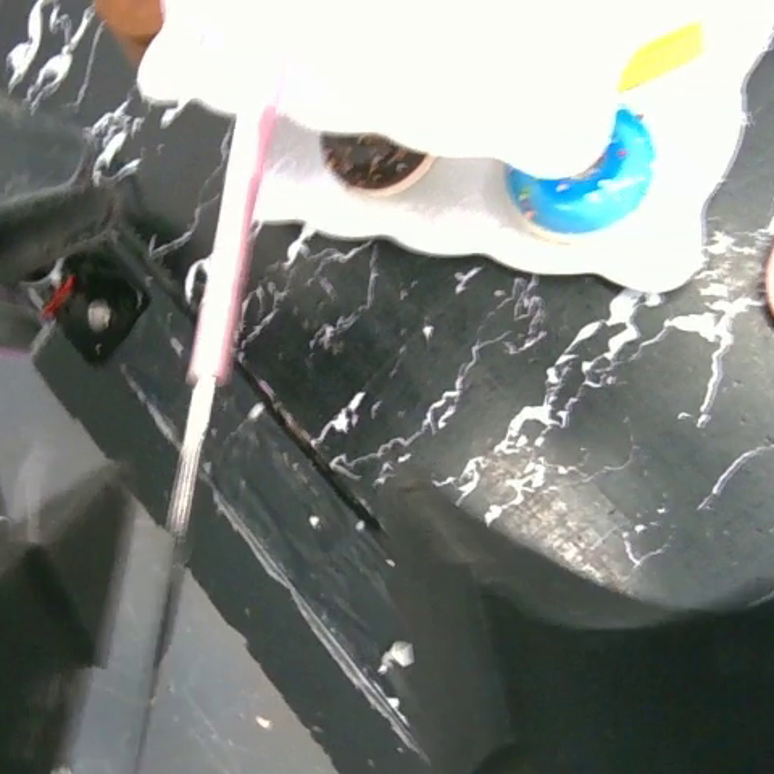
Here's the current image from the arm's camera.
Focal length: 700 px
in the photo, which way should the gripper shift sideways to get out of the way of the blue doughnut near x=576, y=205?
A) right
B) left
B)
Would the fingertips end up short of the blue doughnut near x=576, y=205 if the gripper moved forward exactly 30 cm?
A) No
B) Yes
A)
